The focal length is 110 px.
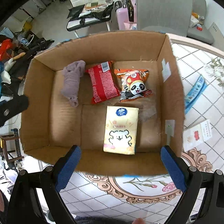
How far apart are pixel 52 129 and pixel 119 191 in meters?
0.267

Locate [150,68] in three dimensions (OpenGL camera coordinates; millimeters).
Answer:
(98, 113, -243)

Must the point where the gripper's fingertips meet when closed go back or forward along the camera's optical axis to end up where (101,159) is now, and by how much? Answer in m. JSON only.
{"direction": "forward", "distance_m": 0.067}

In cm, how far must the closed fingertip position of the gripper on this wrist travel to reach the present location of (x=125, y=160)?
7.8

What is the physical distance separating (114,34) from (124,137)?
0.659 feet

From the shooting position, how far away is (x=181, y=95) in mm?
132

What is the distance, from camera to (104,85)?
9.18 inches

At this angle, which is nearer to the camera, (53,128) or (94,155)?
(94,155)

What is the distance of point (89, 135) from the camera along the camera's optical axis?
0.258m

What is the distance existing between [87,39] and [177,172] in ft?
0.823

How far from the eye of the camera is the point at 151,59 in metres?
0.239

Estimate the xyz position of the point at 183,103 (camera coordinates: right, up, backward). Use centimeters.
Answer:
(10.2, 1.3, -12.8)

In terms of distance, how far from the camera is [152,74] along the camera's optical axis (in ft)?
0.793

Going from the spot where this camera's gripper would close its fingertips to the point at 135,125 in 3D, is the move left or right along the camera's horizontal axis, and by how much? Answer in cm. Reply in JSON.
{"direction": "right", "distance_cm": 3.3}

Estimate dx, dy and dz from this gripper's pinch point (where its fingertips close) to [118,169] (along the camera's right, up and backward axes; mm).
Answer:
(-2, -49, -23)

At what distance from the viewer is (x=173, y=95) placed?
16.0 centimetres

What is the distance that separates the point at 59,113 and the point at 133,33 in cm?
27.1

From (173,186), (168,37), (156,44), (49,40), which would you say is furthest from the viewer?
(49,40)

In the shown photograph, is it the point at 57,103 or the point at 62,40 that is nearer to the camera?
the point at 57,103

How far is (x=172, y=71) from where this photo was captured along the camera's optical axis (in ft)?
0.501

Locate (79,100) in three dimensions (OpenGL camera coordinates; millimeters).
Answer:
(-86, 32, -273)

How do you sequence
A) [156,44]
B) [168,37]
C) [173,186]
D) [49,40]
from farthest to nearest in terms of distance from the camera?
[49,40] → [173,186] → [156,44] → [168,37]

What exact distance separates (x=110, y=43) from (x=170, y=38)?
21.8cm

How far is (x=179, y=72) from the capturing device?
131mm

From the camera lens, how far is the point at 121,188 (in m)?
0.240

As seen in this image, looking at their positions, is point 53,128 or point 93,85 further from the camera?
point 53,128

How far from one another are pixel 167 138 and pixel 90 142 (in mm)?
180
